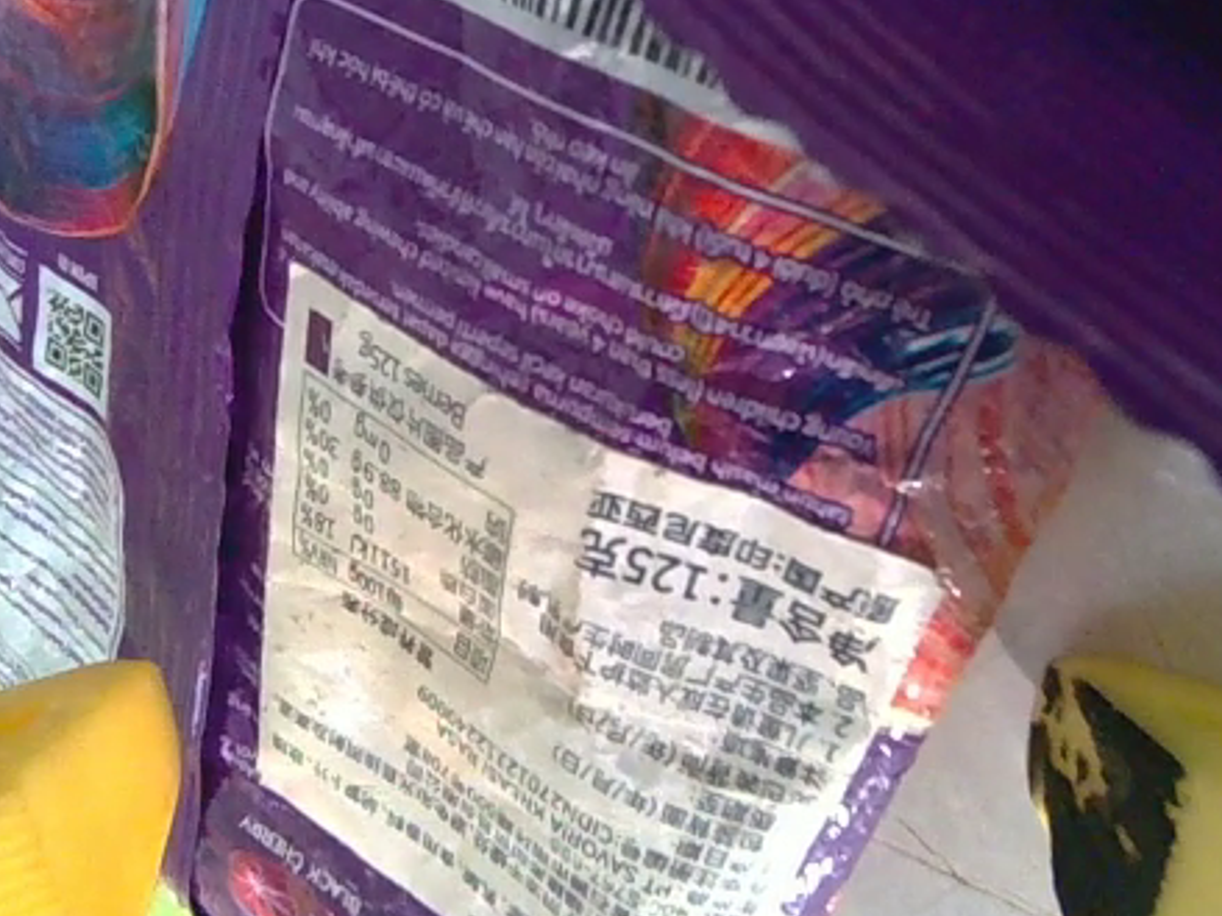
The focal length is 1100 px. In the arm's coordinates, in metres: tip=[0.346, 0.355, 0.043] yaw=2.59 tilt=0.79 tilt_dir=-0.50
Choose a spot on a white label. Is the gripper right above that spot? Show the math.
White label: pixel (608, 566)
Going straight down, the gripper lands at: (600, 716)
Error right in the image ≈ 0.006 m
Error up in the image ≈ 0.024 m
Image right, in the arm's axes = (cos(yaw), sin(yaw)) = (cos(2.59), sin(2.59)) = (-0.852, 0.524)
Image up, in the arm's axes = (-sin(yaw), cos(yaw)) = (-0.524, -0.852)
Move = error right · image right + error up · image up = 0.006 · (-0.852, 0.524) + 0.024 · (-0.524, -0.852) = (-0.018, -0.017) m
New position = tip + move = (0.346, 0.355) + (-0.018, -0.017) = (0.328, 0.338) m
Length of the move = √((-0.018)² + (-0.017)²) = 0.025 m
Lined up (within 0.02 m)? 0.025 ≥ 0.02, so no
